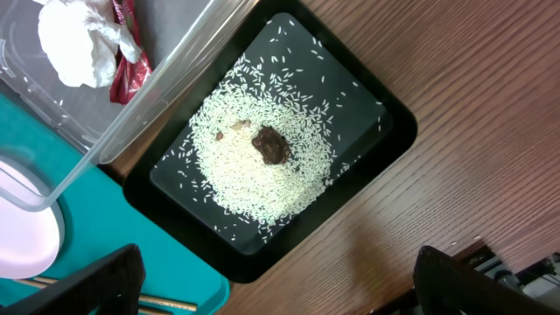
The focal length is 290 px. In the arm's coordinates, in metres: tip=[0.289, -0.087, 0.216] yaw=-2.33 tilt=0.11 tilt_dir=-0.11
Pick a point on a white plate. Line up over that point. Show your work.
White plate: at (31, 230)
Where the gripper would land: (292, 119)
Gap right in the image ≈ -0.351 m
Gap up in the image ≈ -0.158 m
Image right, in the arm's axes = (cos(yaw), sin(yaw)) = (cos(-2.33), sin(-2.33)) = (-0.688, -0.725)
Image up, in the arm's axes = (-sin(yaw), cos(yaw)) = (0.725, -0.688)
Move = gap right × image right + gap up × image up = -0.351 × (-0.688, -0.725) + (-0.158) × (0.725, -0.688) = (0.127, 0.363) m
Target = tip + move = (0.289, -0.087) + (0.127, 0.363) = (0.416, 0.276) m
Length of the move = √(0.127² + 0.363²) = 0.385 m
Lined up to begin with (within 0.02 m)? 0.385 ≥ 0.02, so no
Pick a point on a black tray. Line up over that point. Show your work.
Black tray: at (241, 257)
Where the gripper would land: (292, 119)
Gap right in the image ≈ -0.062 m
Gap up in the image ≈ -0.182 m
Image right, in the arm's axes = (cos(yaw), sin(yaw)) = (cos(-2.33), sin(-2.33)) = (-0.688, -0.725)
Image up, in the arm's axes = (-sin(yaw), cos(yaw)) = (0.725, -0.688)
Move = gap right × image right + gap up × image up = -0.062 × (-0.688, -0.725) + (-0.182) × (0.725, -0.688) = (-0.089, 0.170) m
Target = tip + move = (0.289, -0.087) + (-0.089, 0.170) = (0.200, 0.083) m
Length of the move = √((-0.089)² + 0.170²) = 0.192 m
Lined up to begin with (within 0.02 m)? 0.192 ≥ 0.02, so no
